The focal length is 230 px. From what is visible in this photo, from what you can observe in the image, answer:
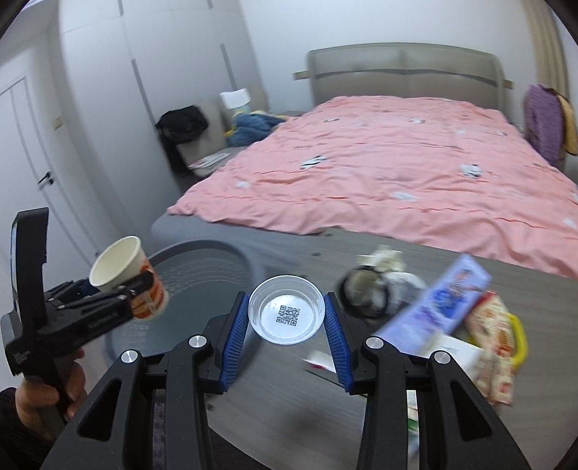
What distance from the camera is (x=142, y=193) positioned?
1429 mm

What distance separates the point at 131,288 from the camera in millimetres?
168

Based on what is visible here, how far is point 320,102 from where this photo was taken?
2026 mm

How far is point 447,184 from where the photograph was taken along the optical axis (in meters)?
0.548

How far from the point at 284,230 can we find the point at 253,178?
13.66 inches

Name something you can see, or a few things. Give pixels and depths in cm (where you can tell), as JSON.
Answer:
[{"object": "cup", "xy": [125, 274], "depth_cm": 17.4}, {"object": "clear plastic lid", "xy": [286, 308]}, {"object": "grey wooden table", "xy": [305, 396], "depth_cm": 17.7}, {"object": "bin", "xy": [210, 266], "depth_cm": 39.0}, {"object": "yellow ring", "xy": [520, 342]}, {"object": "blue carton", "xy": [438, 308], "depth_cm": 17.9}]

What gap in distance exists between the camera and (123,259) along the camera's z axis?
21.6 cm

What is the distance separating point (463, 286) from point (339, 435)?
7.33 inches

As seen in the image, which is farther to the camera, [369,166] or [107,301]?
[369,166]

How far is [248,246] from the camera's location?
0.597 m

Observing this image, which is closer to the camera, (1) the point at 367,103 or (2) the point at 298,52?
(1) the point at 367,103

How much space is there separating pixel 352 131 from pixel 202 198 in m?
0.780

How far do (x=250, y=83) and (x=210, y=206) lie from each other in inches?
83.07

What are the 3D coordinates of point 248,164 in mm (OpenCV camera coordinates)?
(-182, -317, 1002)

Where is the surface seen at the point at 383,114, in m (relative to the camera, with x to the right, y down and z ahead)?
(0.636, -0.813, 1.330)

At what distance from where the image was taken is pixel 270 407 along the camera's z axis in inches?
6.79

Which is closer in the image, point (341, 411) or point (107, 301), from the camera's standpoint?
point (107, 301)

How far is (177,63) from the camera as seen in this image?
136.6 cm
